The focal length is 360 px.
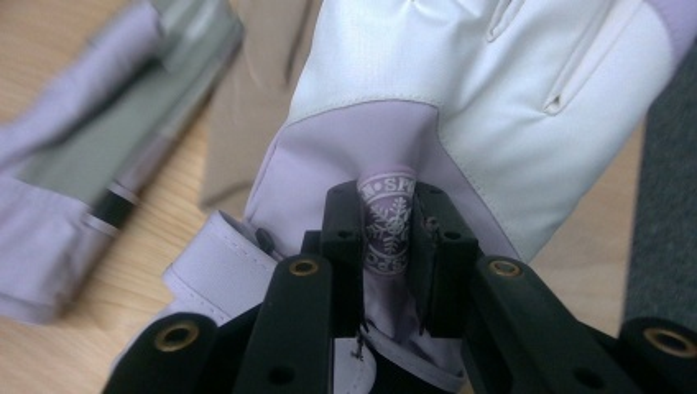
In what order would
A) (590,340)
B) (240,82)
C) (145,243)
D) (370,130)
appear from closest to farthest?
(590,340) → (370,130) → (145,243) → (240,82)

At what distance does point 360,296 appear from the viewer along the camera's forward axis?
3.18 inches

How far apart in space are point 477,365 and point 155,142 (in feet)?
0.68

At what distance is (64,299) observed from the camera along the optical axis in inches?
6.85

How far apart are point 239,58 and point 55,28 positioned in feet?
0.60

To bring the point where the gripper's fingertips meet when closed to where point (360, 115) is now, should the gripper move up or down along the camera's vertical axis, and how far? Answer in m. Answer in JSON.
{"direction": "up", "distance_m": 0.032}

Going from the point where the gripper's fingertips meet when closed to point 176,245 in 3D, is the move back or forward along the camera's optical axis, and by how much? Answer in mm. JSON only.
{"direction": "forward", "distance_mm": 87}

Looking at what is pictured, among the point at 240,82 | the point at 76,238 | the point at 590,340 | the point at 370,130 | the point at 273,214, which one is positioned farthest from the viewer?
the point at 240,82

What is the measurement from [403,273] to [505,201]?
44 millimetres

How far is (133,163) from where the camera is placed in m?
0.20

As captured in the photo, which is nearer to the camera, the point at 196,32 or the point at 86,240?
the point at 86,240

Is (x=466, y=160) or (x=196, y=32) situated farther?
(x=196, y=32)

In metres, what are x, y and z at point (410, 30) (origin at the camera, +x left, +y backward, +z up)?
(-0.018, -0.099, 0.047)

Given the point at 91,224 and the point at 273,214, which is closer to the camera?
the point at 273,214

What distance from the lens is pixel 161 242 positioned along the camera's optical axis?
0.661 ft

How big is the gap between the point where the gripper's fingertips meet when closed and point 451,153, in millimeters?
33

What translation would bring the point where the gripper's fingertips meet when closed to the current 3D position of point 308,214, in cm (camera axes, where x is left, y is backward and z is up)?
(2.2, -0.9, 0.3)

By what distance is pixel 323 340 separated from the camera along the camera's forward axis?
53 millimetres

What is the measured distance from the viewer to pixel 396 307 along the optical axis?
98 millimetres

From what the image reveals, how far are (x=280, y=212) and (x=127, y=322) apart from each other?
0.12 metres

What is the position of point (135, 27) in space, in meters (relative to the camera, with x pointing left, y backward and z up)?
(0.122, -0.204, 0.099)

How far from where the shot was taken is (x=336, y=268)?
7.7 cm

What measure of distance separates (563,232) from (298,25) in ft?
0.74

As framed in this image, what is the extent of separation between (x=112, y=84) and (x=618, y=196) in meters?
0.28

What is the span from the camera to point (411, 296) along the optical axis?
0.10 m

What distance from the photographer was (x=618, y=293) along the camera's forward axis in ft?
0.53

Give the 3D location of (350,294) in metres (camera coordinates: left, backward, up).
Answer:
(-0.001, -0.078, -0.021)
